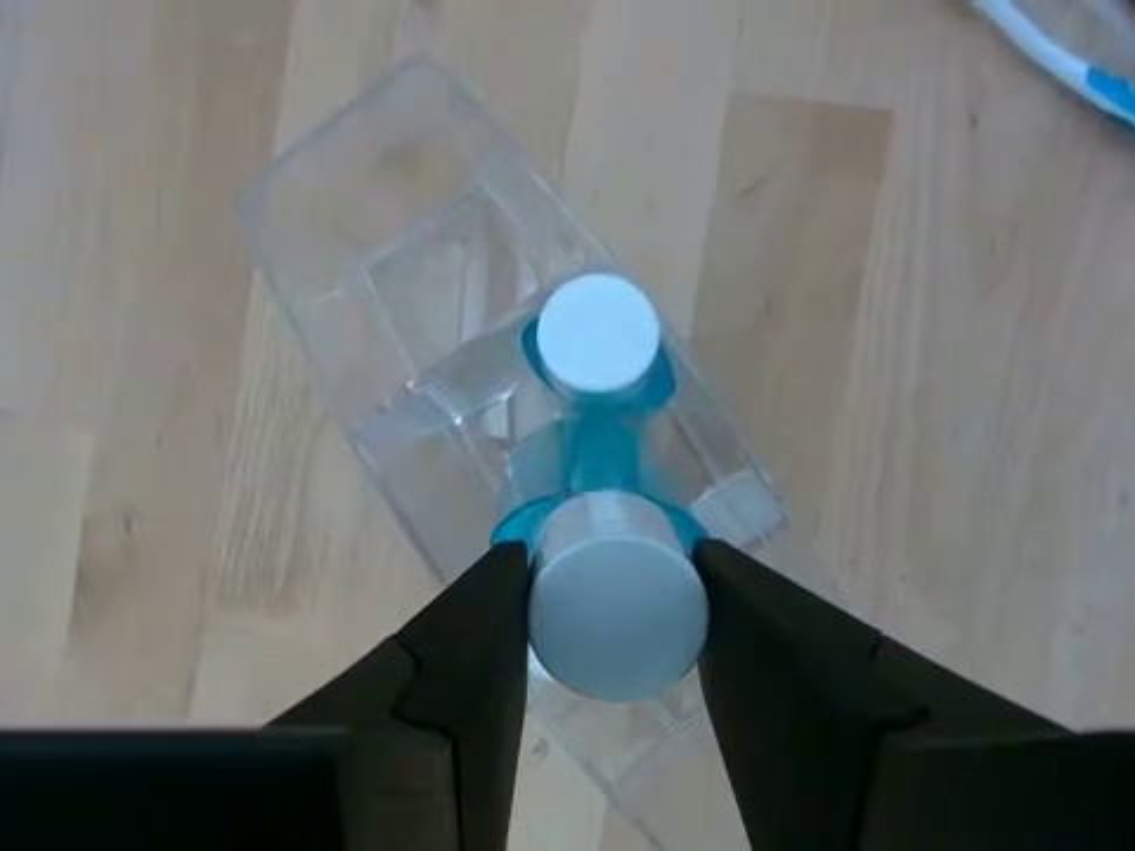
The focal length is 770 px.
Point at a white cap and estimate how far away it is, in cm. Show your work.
Location: (618, 592)
Edges: (619, 492), (619, 700)
Size in the image = 700 − 492 = 208 px
True size ≈ 2.6 cm
Distance from the camera = focal length × true size ÷ size in the image = 770 × 2.6 ÷ 208 = 9.6 cm
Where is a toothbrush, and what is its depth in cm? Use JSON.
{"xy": [1107, 91], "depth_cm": 21.0}
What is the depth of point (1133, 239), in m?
0.213
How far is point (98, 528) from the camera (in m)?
0.244
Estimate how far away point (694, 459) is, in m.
0.227
